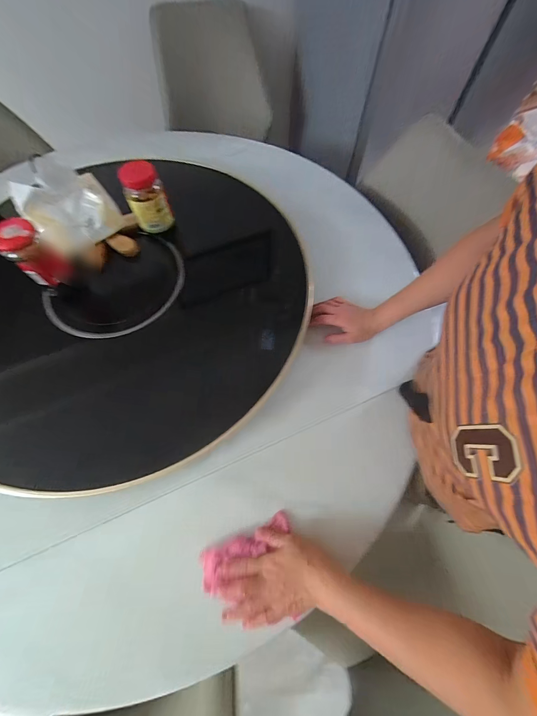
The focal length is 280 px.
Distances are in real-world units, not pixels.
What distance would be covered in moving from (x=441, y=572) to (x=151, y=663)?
68.9 cm

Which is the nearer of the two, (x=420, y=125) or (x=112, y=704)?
(x=112, y=704)

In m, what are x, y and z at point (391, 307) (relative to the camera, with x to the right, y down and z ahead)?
(0.234, -0.096, 0.527)

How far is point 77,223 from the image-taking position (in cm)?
57.4

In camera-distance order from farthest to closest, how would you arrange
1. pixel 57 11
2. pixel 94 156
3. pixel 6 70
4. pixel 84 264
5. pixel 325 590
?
pixel 94 156
pixel 6 70
pixel 57 11
pixel 84 264
pixel 325 590

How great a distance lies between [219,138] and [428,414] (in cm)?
102.6

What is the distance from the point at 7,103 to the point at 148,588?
1712mm

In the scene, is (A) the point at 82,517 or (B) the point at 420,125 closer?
(A) the point at 82,517

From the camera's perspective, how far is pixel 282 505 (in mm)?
464

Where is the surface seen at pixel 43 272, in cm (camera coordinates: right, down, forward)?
(-39.3, -14.9, 48.5)

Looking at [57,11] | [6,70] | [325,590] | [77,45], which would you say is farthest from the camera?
[6,70]

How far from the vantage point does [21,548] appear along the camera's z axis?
0.436 metres

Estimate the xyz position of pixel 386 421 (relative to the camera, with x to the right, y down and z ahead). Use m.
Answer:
(0.216, 0.116, 0.510)

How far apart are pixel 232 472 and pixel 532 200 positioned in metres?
0.504

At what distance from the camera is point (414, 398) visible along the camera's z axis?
0.421m

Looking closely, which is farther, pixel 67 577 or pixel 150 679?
pixel 67 577

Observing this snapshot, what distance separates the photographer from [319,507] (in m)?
0.461

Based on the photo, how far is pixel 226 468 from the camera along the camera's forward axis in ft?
1.578

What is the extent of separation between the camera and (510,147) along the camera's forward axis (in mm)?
1613

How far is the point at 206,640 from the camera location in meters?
0.395

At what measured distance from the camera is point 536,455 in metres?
0.198

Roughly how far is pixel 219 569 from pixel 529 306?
19.04 inches

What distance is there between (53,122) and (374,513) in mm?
1783
